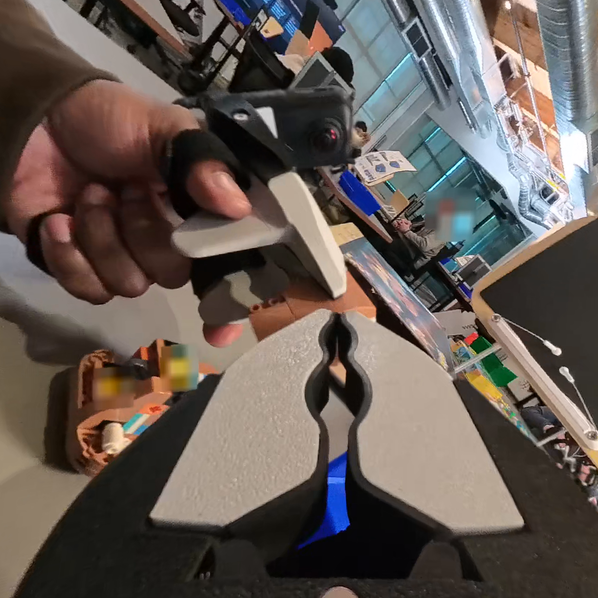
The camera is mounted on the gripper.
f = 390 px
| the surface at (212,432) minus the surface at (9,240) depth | -177 millimeters |
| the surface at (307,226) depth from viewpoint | 161 millimeters |
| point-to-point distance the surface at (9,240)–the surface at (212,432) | 240 millimeters |
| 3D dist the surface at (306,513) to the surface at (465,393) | 46 millimeters |
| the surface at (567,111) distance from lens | 3683 millimeters |
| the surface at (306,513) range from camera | 68 millimeters |
